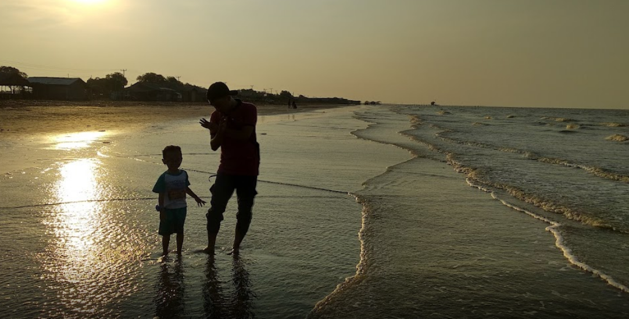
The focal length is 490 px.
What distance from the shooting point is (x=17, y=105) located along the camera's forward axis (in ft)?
120

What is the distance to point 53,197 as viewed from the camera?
20.0 feet

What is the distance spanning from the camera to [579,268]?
13.4ft

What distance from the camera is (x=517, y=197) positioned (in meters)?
7.28

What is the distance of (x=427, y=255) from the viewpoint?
14.2 feet

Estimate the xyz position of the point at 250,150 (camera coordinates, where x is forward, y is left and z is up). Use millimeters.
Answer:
(4320, 570, 80)

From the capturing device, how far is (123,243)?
437 centimetres

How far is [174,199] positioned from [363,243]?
180cm

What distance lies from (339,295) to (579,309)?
1.60 metres

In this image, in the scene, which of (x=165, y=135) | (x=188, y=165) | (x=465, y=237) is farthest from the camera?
(x=165, y=135)

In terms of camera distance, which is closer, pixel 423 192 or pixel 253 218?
pixel 253 218

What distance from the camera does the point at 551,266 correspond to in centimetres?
414

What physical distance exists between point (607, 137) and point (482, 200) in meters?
20.6

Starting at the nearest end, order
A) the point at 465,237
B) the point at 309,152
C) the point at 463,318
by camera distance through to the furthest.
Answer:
the point at 463,318 < the point at 465,237 < the point at 309,152

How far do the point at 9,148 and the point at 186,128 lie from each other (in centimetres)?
1017

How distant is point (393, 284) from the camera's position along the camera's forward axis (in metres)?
3.61

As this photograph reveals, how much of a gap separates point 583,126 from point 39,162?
132ft

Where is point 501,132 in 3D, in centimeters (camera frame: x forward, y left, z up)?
(2628, -1012, 146)

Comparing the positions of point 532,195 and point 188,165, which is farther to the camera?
point 188,165

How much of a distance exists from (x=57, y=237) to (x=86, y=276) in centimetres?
117

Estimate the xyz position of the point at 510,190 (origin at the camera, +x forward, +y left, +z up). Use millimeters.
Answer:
(7727, -3113, -493)

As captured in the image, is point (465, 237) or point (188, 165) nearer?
point (465, 237)

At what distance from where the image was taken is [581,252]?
454 cm
